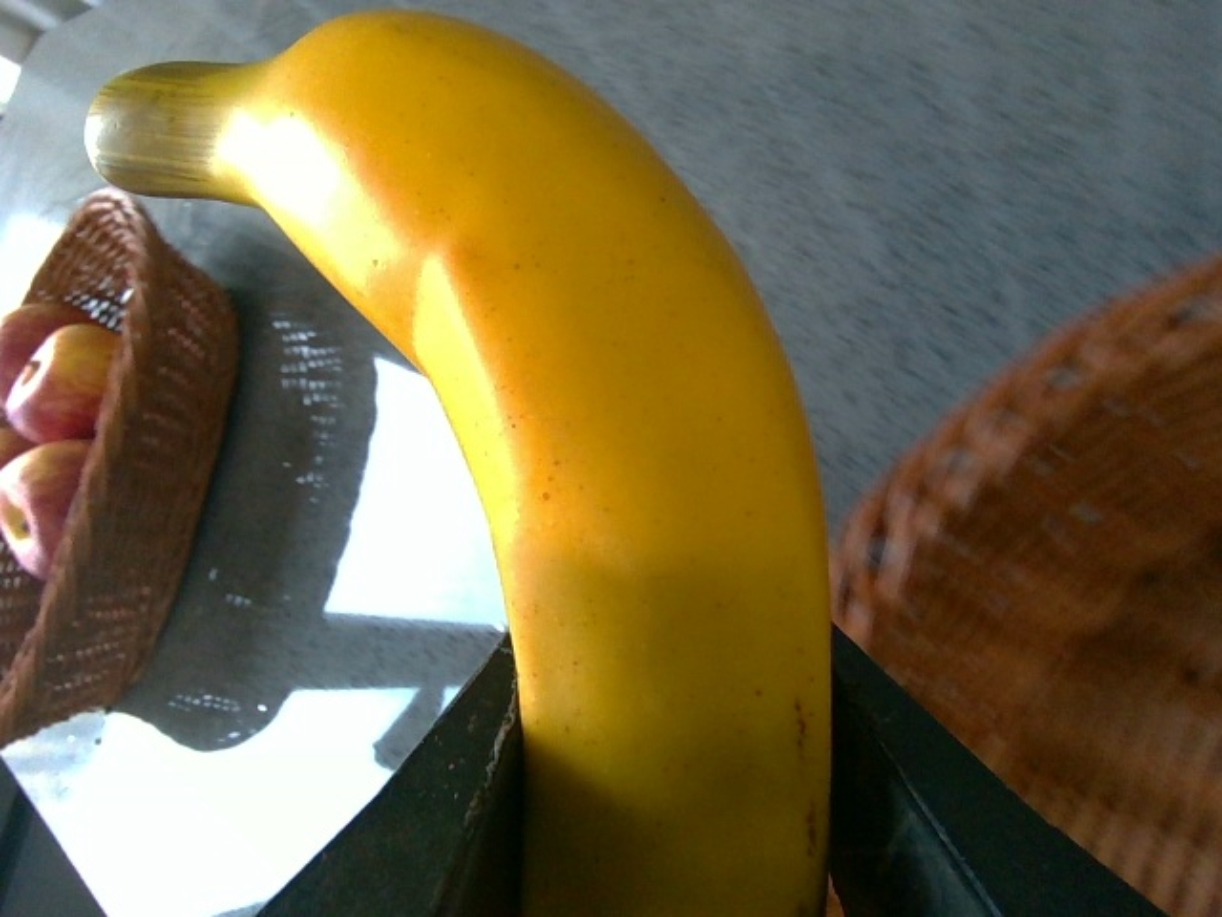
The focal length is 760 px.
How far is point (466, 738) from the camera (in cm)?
7.3
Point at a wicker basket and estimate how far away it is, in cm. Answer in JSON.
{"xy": [1028, 574], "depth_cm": 15.8}
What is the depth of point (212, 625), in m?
0.402
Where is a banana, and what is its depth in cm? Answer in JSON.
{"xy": [478, 201], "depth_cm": 7.5}
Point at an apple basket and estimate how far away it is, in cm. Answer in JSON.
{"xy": [79, 631], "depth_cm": 36.3}
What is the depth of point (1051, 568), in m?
0.159
